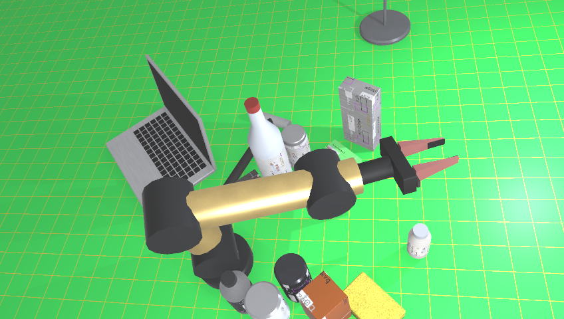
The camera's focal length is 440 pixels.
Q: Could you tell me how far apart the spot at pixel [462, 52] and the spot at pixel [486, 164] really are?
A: about 38.2cm
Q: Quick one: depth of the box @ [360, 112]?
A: about 102.7cm
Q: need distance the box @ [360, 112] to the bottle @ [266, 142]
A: about 24.1cm
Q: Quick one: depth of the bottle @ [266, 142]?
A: about 95.0cm
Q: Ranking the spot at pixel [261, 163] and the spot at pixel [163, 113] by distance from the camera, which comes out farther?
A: the spot at pixel [163, 113]
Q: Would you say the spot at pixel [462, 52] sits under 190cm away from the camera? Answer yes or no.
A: yes
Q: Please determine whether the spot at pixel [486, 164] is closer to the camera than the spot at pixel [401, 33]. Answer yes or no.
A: yes
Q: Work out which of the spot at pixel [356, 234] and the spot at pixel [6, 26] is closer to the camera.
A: the spot at pixel [356, 234]
